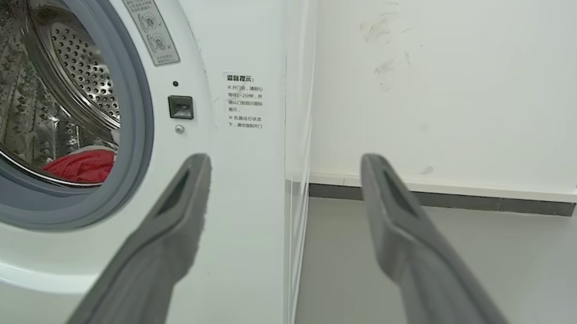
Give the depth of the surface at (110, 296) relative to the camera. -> 0.069 m
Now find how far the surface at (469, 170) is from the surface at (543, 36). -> 0.341 m
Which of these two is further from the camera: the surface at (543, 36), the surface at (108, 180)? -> The surface at (543, 36)
